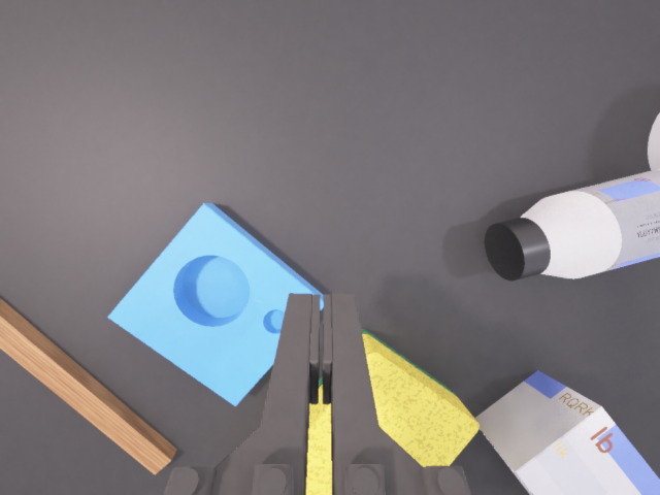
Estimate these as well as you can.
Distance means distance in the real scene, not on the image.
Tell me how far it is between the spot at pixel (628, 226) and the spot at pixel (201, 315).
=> 21 cm
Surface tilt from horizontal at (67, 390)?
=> 0 deg
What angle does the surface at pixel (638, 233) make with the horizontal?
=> 1 deg
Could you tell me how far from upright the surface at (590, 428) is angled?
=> 77 deg
